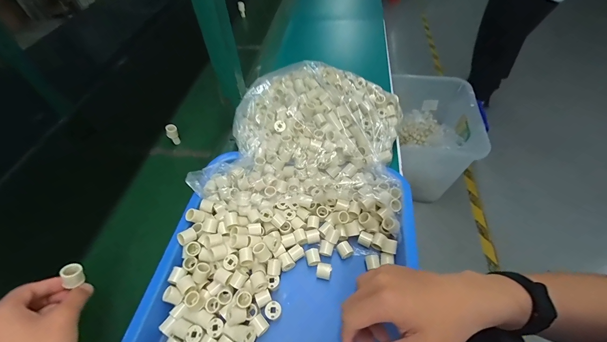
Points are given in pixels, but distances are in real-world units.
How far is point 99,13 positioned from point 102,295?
4.926ft

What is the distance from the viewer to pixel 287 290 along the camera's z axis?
0.364 metres

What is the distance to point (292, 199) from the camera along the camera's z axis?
0.431 meters

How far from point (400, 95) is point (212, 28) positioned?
1204mm

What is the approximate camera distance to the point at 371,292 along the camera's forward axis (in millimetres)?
261

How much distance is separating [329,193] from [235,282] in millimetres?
183

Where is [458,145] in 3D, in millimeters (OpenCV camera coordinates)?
(669, -111, 1160)

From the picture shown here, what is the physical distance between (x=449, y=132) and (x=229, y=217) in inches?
42.62

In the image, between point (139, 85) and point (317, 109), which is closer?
point (317, 109)

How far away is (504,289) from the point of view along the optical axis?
0.276m

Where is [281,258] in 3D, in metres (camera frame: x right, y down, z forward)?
(-0.031, 0.123, 0.380)

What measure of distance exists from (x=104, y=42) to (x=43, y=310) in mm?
1579

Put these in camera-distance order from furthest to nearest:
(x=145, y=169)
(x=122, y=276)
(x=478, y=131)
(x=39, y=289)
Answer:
(x=478, y=131) > (x=145, y=169) > (x=122, y=276) > (x=39, y=289)

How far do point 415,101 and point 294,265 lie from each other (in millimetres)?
1281

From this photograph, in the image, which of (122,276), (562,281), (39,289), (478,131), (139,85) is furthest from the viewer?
(478,131)

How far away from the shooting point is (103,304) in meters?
0.393

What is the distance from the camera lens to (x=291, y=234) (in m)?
0.396

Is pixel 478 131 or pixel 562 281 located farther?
pixel 478 131

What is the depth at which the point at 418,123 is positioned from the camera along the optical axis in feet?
4.470

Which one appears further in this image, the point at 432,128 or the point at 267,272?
the point at 432,128

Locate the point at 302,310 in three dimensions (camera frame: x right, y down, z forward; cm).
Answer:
(-0.1, 18.3, 35.3)

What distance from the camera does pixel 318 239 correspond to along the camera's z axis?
1.293 ft

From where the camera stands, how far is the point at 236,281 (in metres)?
0.348
